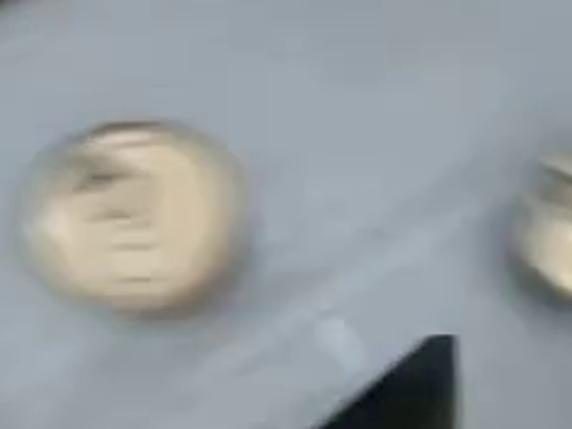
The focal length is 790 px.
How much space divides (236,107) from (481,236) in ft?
0.465

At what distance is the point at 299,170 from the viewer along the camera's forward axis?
1.347 ft

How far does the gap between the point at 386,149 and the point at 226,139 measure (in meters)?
0.081

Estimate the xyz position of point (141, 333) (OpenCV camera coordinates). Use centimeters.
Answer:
(-6.6, 5.6, 39.4)

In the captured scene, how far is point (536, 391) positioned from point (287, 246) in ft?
0.478

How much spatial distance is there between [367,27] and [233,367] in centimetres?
19.1

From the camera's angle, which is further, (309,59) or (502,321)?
(309,59)

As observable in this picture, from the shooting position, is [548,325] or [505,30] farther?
[505,30]

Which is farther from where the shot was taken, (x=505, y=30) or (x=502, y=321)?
(x=505, y=30)

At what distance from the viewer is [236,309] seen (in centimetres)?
39.5

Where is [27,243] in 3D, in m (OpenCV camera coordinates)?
(-0.118, 0.014, 0.406)

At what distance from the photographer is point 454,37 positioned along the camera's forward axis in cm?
42.6

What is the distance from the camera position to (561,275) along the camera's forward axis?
1.138 feet

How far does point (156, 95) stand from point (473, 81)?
0.540 feet

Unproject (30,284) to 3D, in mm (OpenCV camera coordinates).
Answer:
(-116, 33, 401)

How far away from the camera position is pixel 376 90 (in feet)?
1.378

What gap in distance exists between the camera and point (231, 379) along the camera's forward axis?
38.7 centimetres

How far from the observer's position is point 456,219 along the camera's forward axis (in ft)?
1.318

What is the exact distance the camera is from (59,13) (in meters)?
0.434

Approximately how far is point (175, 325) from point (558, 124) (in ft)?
0.736

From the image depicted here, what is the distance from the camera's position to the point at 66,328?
396mm
